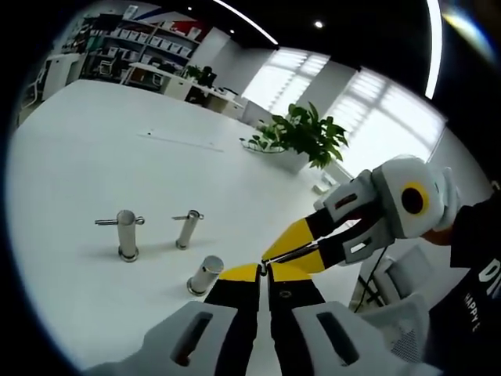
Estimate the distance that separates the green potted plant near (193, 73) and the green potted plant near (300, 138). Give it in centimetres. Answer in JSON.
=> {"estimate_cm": 305.0}
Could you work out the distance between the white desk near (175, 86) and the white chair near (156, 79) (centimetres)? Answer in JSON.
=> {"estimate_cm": 157.5}
